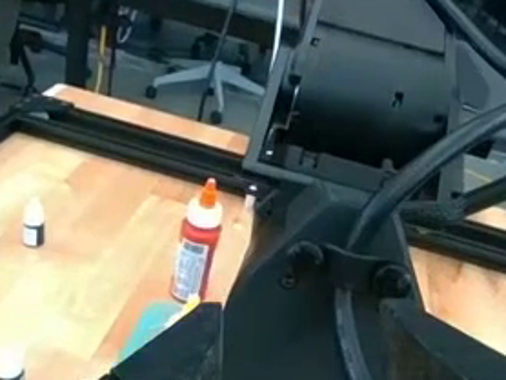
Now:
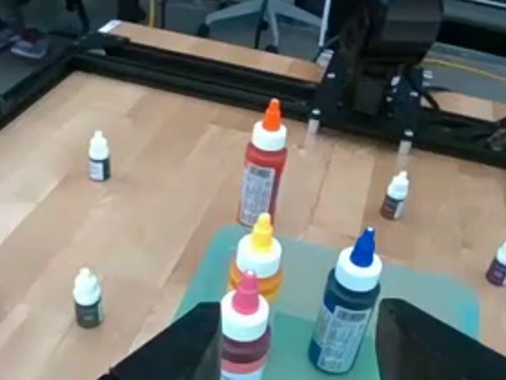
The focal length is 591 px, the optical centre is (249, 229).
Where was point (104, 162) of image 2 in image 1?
[39, 228]
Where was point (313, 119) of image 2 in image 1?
[250, 194]
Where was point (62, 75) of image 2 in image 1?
[3, 136]
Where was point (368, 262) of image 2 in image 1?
hidden
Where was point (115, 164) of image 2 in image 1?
[50, 230]
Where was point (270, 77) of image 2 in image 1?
[210, 150]
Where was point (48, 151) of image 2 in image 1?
out of view
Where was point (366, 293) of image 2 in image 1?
hidden
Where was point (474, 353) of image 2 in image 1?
on the gripper
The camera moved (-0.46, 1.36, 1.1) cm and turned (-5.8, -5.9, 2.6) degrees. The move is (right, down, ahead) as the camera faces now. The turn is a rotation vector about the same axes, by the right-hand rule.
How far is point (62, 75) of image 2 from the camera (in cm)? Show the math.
In image 1: (3, 136)
Lens distortion: small
Corrected for the turn = (3, 136) rotated by (5.8, 5.9, -2.6) degrees = (62, 88)
Parallax in y = 88 - 75 = 13 px
Pixels from centre = 88 - 229 = -141 px
Depth = (focal length * move down - pixels from centre * move ahead) / parallax = (591 * 1.36 - (-141) * 1.1) / 13 = (803.76 - (-155.1)) / 13 = 958.86 / 13 = 73.8 cm
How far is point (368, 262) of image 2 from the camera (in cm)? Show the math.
In image 1: hidden, so can't triangulate
Depth by eye ≈ 36.5 cm
